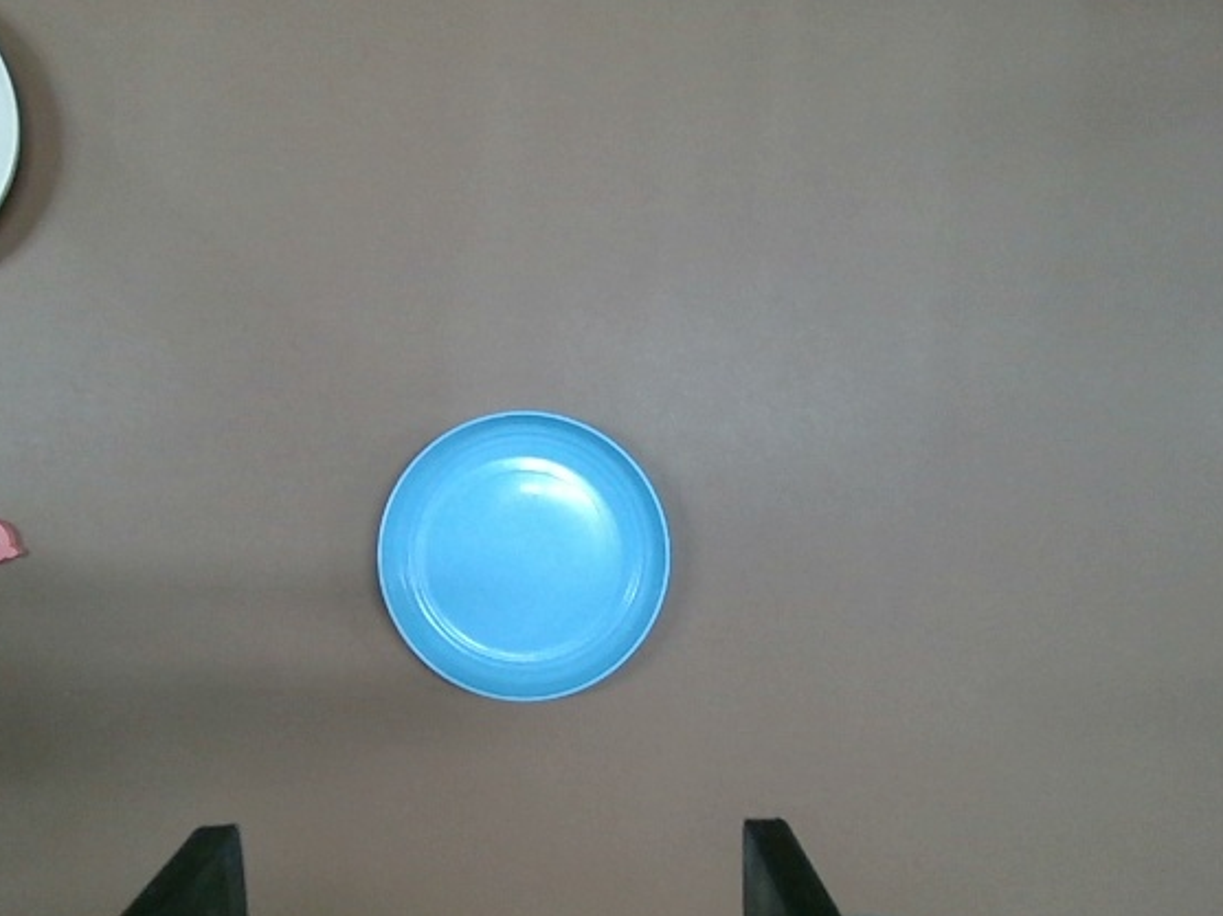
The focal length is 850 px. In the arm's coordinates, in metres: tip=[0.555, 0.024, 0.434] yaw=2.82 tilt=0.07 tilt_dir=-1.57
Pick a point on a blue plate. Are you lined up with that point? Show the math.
Blue plate: at (525, 530)
Going straight down, the gripper lands at: (543, 577)
Gap right in the picture ≈ -0.012 m
Gap up in the picture ≈ 0.033 m
Picture right, in the arm's axes = (cos(yaw), sin(yaw)) = (cos(2.82), sin(2.82)) = (-0.949, 0.316)
Picture up, in the arm's axes = (-sin(yaw), cos(yaw)) = (-0.316, -0.949)
Move = gap right * picture right + gap up * picture up = -0.012 * (-0.949, 0.316) + 0.033 * (-0.316, -0.949) = (0.001, -0.035) m
Goal = tip + move = (0.555, 0.024) + (0.001, -0.035) = (0.556, -0.011) m
Distance to move = sqrt(0.001^2 + (-0.035)^2) = 0.035 m
Lined up (within 0.02 m)? 0.035 >= 0.02, so no
